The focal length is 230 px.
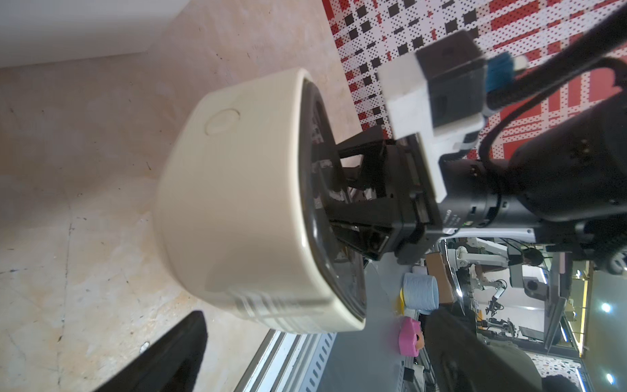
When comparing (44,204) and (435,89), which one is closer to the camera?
(435,89)

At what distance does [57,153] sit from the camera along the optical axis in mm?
159

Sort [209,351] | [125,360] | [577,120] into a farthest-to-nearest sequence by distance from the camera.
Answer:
[209,351], [125,360], [577,120]

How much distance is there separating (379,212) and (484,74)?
8.9 centimetres

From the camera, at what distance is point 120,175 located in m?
0.18

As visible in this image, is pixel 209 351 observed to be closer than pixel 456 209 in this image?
No

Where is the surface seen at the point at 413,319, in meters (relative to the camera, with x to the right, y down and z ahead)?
(0.298, 0.343, 0.678)

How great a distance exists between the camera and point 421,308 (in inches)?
26.68

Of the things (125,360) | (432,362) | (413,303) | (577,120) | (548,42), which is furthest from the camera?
(413,303)

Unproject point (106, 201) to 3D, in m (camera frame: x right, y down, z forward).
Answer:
(-0.159, 0.004, 0.177)

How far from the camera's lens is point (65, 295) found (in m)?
0.15

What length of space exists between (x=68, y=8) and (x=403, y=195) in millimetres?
217

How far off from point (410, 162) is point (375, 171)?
3.8 cm

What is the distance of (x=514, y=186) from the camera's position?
16.6 centimetres

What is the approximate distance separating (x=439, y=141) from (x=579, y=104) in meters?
0.59

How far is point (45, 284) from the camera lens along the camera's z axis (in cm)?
14.9

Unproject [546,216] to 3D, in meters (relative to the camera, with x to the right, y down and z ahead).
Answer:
(0.156, 0.013, 0.151)

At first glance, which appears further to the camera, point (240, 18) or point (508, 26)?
point (508, 26)

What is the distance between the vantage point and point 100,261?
17.1 cm

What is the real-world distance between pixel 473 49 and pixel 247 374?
32.9 centimetres

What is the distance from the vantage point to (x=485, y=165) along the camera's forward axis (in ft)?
0.59

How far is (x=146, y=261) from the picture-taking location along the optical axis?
0.19 meters

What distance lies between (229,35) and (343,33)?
387 mm
